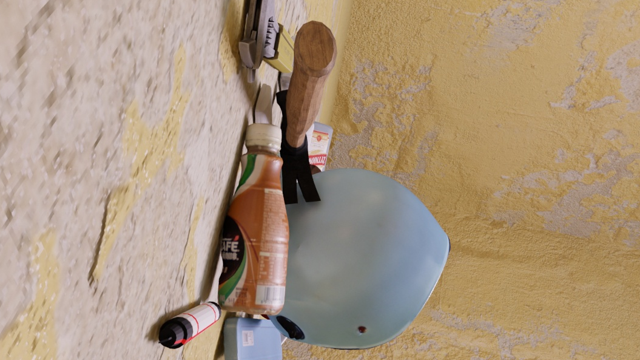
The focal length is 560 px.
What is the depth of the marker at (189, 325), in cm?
39.7
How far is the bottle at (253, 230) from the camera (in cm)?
49.5
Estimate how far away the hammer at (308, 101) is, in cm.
49.8
